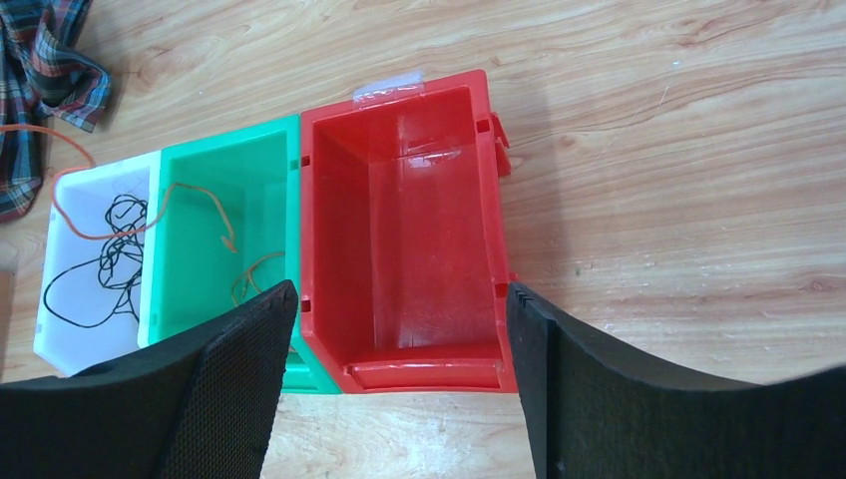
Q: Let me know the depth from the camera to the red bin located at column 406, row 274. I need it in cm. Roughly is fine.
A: 31 cm.
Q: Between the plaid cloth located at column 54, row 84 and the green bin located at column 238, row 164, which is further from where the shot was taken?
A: The plaid cloth.
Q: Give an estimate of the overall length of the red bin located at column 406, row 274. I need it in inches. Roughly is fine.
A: 7 in.
